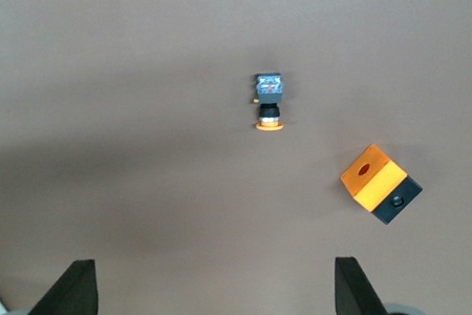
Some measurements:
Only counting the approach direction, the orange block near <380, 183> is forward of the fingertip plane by 37 centimeters.
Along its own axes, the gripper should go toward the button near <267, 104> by 5 centimeters to the right and 3 centimeters up.
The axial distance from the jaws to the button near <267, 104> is 41 centimeters.
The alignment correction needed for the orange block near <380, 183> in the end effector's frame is 20 centimeters to the right and 7 centimeters down.
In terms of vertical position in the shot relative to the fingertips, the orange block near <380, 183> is further up.
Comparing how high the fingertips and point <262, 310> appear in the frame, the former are higher.
